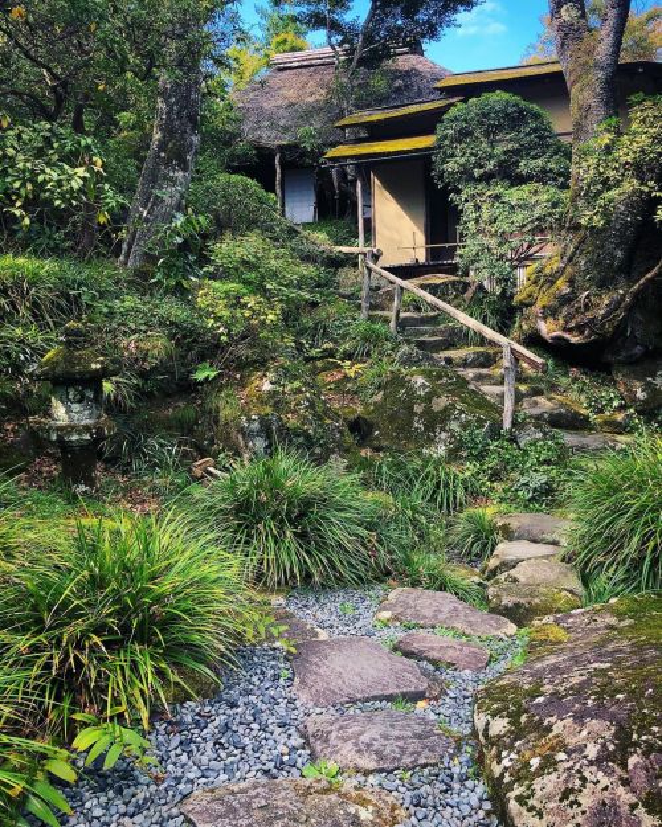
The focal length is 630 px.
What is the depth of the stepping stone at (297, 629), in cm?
339.1
